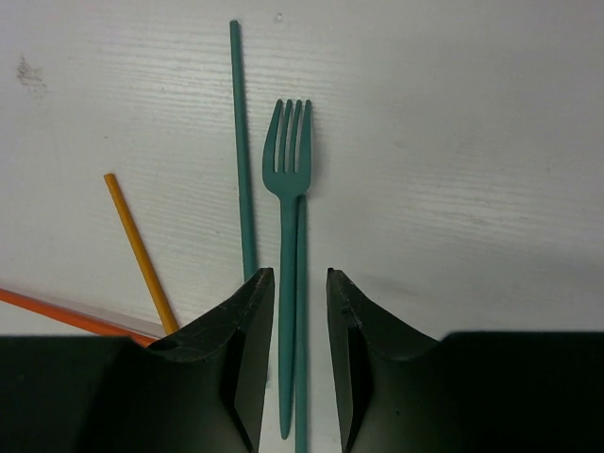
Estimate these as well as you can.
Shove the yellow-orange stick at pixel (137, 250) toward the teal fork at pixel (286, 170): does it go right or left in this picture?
right
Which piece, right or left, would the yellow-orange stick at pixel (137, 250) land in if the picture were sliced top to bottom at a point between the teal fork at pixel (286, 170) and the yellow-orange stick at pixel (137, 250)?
left
